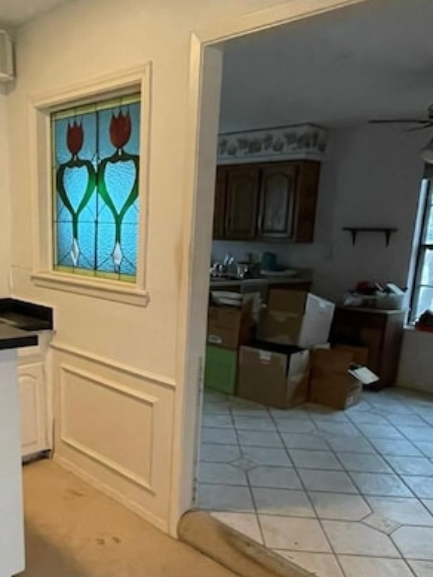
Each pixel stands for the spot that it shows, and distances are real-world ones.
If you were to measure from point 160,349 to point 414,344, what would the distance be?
3.49m

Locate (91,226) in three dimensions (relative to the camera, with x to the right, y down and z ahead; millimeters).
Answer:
(-691, -319, 2975)

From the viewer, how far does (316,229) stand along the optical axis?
5996 mm

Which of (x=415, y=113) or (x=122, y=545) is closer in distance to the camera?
(x=122, y=545)

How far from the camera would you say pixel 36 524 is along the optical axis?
243cm

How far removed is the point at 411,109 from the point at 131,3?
10.3 feet

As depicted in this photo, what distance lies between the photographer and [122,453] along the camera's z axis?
8.84 ft

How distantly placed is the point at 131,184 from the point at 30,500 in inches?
66.4

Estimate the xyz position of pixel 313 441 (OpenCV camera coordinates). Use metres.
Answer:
(0.65, 1.06, 3.71)

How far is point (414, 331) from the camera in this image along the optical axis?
5.29 metres

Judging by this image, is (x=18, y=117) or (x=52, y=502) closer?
(x=52, y=502)

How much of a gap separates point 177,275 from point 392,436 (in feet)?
7.80

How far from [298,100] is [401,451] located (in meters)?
2.80

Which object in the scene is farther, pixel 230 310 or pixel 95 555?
pixel 230 310

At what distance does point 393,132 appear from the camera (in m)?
5.49

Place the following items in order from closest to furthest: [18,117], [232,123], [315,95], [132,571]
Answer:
[132,571] → [18,117] → [315,95] → [232,123]

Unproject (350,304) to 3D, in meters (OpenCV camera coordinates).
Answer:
(1.22, 0.20, 5.28)

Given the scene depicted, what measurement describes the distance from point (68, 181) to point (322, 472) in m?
2.23

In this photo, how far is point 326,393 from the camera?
4.52m

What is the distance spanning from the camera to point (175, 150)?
237 cm

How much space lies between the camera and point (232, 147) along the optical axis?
6.36 metres

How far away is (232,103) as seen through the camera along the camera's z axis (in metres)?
4.85

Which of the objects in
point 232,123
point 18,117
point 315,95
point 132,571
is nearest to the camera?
point 132,571
